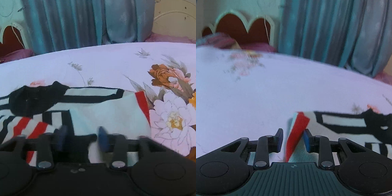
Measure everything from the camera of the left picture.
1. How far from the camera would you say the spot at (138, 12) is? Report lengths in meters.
1.082 meters
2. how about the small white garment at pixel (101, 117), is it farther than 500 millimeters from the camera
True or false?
false
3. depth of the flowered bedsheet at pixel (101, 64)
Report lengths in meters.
0.353 meters
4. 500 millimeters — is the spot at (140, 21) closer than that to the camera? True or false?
false
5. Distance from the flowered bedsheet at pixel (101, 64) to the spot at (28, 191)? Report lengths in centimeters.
34.9 centimeters
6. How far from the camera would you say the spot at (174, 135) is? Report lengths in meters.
0.177 meters
